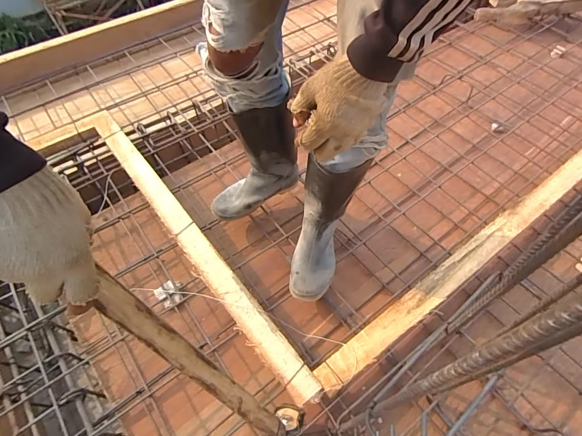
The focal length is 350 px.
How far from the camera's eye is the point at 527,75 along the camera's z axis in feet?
4.885

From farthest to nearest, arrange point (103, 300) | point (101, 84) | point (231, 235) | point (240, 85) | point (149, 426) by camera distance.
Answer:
point (101, 84) → point (231, 235) → point (149, 426) → point (240, 85) → point (103, 300)

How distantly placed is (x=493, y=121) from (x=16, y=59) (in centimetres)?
182.2

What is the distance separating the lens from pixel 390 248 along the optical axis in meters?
1.004

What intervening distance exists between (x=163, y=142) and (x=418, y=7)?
0.969 m

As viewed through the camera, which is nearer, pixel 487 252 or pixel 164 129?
pixel 487 252

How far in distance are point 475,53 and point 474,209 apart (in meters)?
0.918

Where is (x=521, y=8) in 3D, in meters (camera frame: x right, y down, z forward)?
(1.069, -0.972, 1.622)

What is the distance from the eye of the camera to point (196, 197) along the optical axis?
112.0 centimetres

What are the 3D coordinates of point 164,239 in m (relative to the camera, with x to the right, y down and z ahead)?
(-0.371, 0.063, 1.031)

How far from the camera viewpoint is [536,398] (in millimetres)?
795

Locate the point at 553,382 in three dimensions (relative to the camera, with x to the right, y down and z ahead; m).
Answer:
(0.612, 0.385, 0.812)

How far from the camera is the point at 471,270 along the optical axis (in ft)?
2.765

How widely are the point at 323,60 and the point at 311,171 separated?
3.226 ft

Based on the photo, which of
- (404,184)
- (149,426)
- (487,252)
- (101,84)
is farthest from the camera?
(101,84)

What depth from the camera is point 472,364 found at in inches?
9.18

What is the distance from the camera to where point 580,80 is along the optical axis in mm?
1493

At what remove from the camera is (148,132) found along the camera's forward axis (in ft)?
3.821

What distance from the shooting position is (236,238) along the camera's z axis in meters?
1.019

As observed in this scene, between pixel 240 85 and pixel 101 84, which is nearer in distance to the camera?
pixel 240 85

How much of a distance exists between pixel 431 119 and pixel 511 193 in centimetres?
40.5

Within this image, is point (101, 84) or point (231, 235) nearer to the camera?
point (231, 235)

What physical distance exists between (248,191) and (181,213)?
0.181 metres
